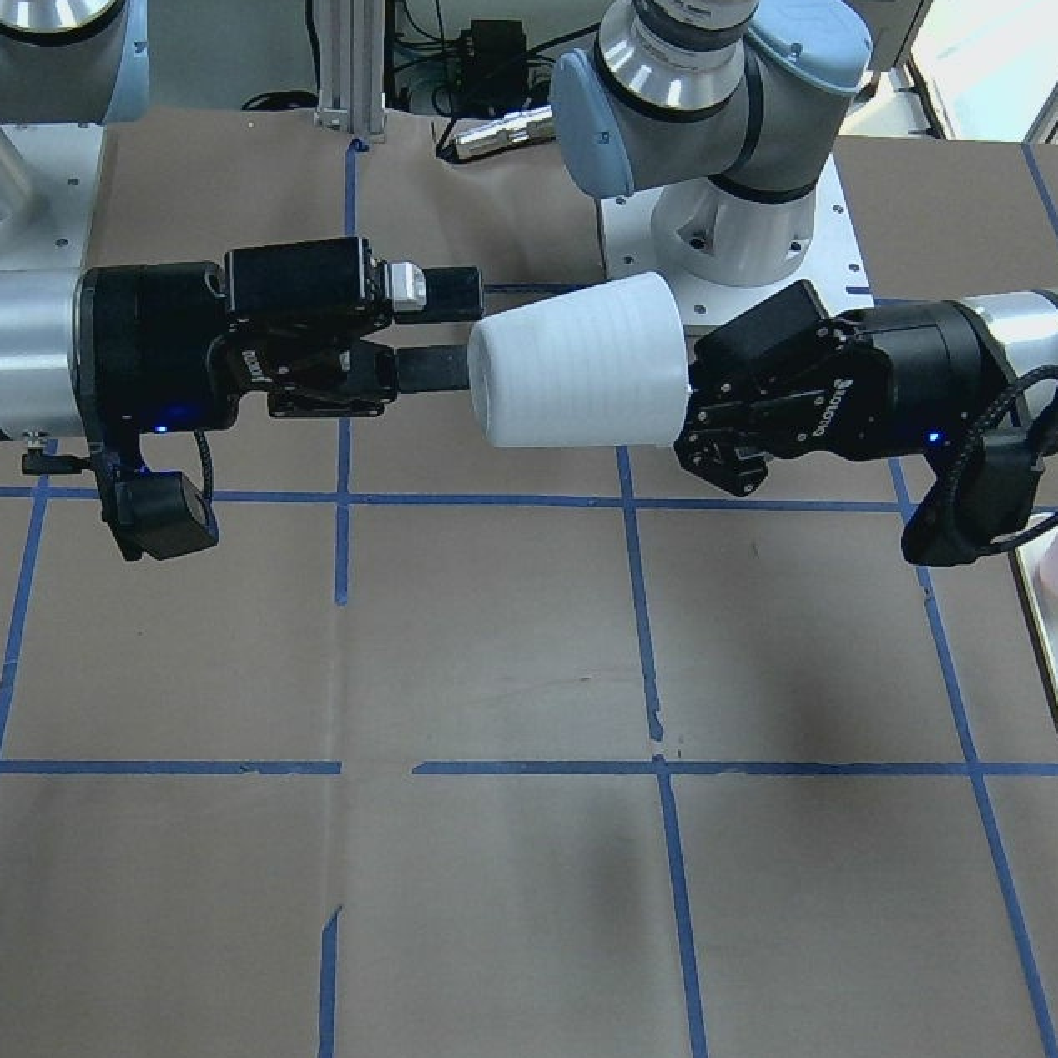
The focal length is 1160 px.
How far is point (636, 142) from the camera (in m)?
0.91
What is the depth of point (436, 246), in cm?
111.6
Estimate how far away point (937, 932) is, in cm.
81.5
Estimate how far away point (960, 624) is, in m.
0.94
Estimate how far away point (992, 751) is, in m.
0.88
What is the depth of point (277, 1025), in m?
0.77
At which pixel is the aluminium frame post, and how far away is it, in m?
(349, 19), 1.090 m
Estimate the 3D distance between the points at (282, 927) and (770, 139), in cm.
72.8
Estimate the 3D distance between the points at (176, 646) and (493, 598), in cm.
25.2
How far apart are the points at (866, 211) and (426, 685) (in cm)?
69.6
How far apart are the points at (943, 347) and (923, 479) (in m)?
0.49
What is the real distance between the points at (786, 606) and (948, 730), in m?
0.15
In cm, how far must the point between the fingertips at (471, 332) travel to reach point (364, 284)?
8.4
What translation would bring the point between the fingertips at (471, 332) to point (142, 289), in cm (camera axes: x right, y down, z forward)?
-14.2, -1.1, -3.4
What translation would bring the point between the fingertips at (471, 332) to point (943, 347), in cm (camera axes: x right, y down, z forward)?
22.3, 0.4, 1.4
